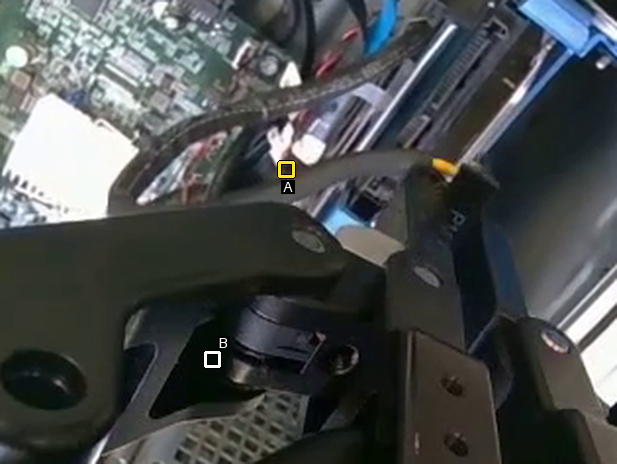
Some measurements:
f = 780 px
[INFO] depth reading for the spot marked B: 0.110 m
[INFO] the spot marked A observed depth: 0.291 m
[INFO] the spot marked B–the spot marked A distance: 0.185 m
